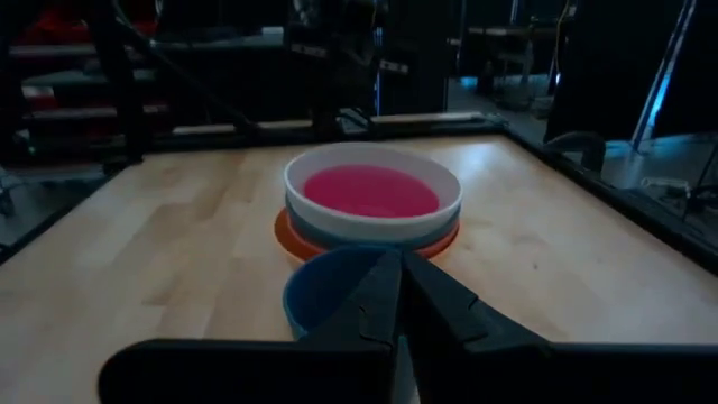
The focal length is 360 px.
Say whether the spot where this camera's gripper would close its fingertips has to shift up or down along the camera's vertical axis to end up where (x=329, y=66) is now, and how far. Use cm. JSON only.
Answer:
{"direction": "up", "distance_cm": 20.8}

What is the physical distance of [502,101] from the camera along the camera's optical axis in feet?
15.09

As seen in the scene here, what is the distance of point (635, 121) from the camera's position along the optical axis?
317.2 centimetres

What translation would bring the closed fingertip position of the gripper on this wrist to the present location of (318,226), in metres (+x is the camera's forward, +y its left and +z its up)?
(0.151, 0.042, 0.003)

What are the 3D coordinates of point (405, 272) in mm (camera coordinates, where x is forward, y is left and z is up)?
(90, -11, -17)

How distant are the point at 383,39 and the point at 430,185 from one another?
0.29 meters

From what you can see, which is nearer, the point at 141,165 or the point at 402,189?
the point at 402,189

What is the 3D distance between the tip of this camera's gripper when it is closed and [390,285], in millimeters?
30

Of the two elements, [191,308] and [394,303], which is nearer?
[394,303]

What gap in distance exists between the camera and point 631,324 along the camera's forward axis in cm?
29.0

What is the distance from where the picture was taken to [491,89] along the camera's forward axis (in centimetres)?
486.5

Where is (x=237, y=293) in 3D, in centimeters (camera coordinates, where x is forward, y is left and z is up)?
(33.3, 11.4, -8.1)

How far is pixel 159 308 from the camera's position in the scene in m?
0.32

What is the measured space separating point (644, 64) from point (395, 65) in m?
3.45

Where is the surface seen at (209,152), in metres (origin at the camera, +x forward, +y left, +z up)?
(0.684, 0.286, 0.098)

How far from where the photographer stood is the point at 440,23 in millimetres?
2620

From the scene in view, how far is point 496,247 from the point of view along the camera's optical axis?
390mm

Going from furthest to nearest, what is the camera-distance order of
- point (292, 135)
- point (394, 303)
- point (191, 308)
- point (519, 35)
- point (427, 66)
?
1. point (519, 35)
2. point (427, 66)
3. point (292, 135)
4. point (191, 308)
5. point (394, 303)

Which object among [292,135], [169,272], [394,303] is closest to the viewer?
[394,303]

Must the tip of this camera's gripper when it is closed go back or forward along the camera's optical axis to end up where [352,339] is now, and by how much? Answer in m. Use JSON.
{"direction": "back", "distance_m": 0.051}

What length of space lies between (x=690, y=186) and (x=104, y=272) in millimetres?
3440

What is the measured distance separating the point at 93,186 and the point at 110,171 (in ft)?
0.29

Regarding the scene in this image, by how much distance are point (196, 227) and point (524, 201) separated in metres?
0.42

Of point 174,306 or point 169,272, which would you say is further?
point 169,272

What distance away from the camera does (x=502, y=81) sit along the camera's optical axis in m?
4.80

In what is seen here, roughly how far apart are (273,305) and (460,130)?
0.57m

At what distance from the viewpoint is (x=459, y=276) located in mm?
348
